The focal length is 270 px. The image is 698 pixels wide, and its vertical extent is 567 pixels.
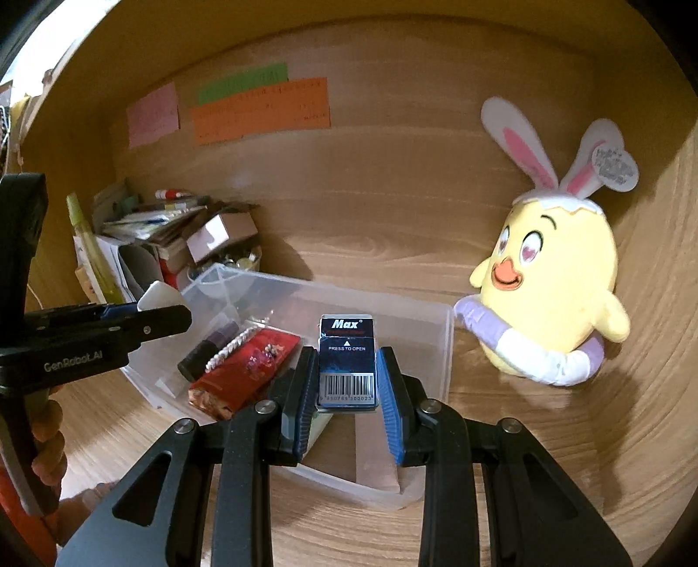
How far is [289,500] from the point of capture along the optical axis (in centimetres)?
15.3

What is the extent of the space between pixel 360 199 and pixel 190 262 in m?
0.249

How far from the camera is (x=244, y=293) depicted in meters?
0.288

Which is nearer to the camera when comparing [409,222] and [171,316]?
[171,316]

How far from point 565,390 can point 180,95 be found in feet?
2.050

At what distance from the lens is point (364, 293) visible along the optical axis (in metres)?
0.236

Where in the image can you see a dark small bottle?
[205,351]

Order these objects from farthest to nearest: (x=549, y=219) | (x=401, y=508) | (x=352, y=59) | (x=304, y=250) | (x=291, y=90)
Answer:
1. (x=304, y=250)
2. (x=291, y=90)
3. (x=352, y=59)
4. (x=549, y=219)
5. (x=401, y=508)

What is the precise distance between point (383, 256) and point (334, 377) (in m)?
0.249

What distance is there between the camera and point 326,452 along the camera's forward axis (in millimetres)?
184

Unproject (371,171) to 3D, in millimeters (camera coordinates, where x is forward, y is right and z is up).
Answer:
(288, 30, 136)

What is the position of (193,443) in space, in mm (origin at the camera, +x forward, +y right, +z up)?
(57, -42, -43)

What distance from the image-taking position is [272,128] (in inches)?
11.01

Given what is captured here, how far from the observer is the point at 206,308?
27.7 cm

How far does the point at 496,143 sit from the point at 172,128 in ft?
1.463

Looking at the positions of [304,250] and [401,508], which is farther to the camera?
[304,250]

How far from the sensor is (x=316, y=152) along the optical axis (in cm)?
28.9

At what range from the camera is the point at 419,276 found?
1.141ft
